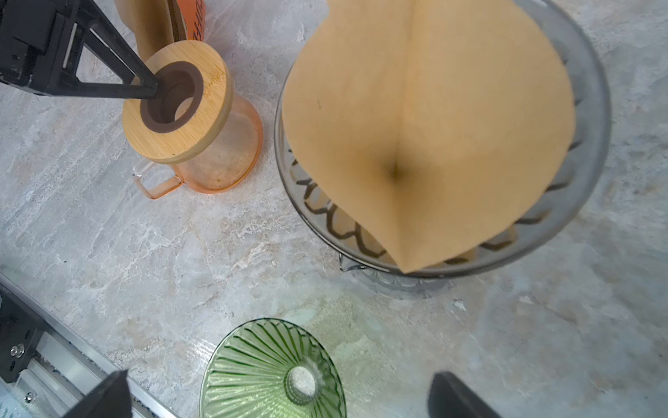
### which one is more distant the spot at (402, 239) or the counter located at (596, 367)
The counter located at (596, 367)

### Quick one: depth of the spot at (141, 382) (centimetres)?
Approx. 29.6 cm

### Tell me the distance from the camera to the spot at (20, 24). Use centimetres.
Approx. 15.8 cm

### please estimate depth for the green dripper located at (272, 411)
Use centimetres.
Approx. 24.8 cm

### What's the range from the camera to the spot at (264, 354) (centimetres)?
Approx. 23.9 cm

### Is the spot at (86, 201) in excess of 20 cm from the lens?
Yes

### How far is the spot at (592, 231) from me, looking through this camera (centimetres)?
Approx. 26.5 cm

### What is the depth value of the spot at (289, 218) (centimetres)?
Approx. 30.9 cm

